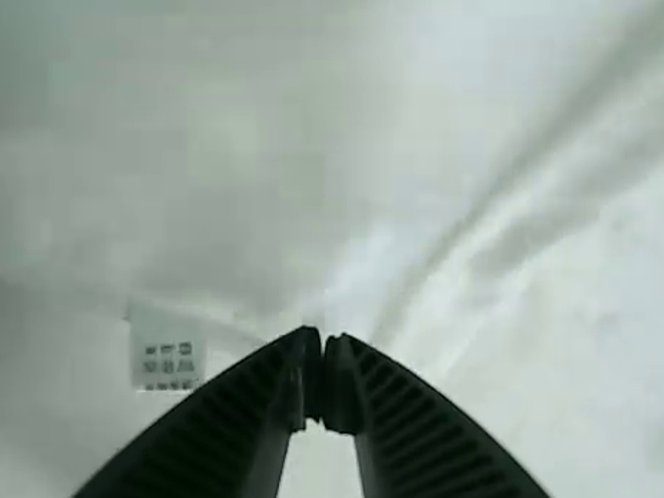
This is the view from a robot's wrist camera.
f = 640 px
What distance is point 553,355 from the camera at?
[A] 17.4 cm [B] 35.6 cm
A
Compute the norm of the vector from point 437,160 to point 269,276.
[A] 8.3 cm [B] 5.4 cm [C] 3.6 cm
B
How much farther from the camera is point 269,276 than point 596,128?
3.3 cm
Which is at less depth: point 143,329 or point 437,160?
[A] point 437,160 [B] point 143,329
A
